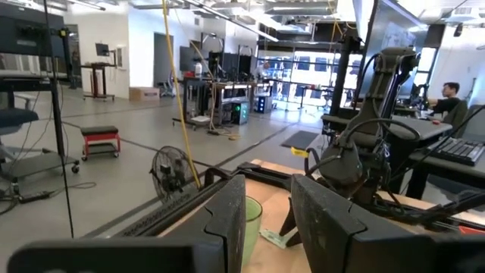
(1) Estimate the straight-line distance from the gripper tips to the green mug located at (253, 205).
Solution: 34.2 cm
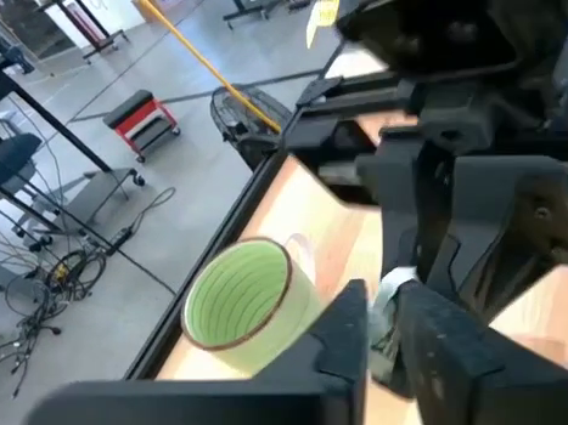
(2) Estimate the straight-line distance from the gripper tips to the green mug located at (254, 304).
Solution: 23.9 cm
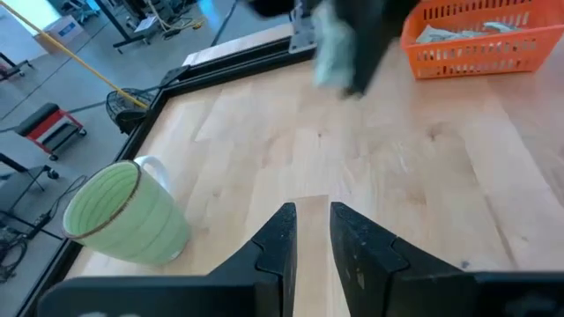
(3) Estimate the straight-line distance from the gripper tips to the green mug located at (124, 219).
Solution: 20.9 cm
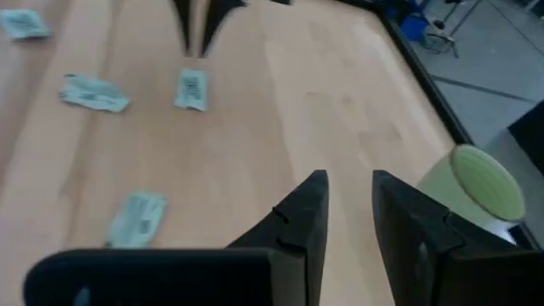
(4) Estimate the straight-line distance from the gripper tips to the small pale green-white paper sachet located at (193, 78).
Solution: 31.7 cm
